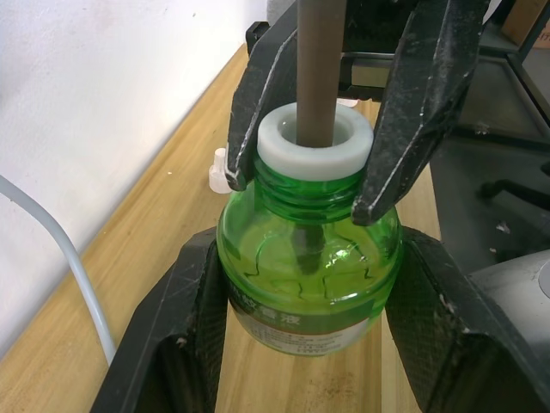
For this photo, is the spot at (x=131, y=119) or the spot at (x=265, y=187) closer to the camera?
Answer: the spot at (x=265, y=187)
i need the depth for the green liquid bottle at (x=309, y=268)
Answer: roughly 6.6 cm
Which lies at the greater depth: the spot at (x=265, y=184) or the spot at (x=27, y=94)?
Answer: the spot at (x=27, y=94)
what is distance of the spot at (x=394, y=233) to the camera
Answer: roughly 7.2 cm
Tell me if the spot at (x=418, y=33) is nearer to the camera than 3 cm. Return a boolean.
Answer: false
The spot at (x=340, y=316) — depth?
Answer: roughly 6.9 cm
